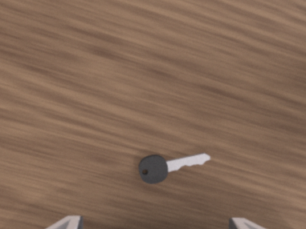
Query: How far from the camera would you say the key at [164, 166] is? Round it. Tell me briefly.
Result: Looks like 0.24m.
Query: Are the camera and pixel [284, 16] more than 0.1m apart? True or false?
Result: true
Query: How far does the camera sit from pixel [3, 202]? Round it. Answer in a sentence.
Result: It's about 0.24m away.
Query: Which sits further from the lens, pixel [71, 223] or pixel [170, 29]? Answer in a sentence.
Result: That's pixel [170, 29].
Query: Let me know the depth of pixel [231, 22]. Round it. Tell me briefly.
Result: Somewhere near 0.23m.
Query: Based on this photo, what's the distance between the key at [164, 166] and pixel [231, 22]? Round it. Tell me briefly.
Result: Roughly 0.10m in a straight line.
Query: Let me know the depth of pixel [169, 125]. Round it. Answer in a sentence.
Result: Pixel [169, 125] sits about 0.24m away.
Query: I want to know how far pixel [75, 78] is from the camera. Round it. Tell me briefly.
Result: Estimated at 0.23m.
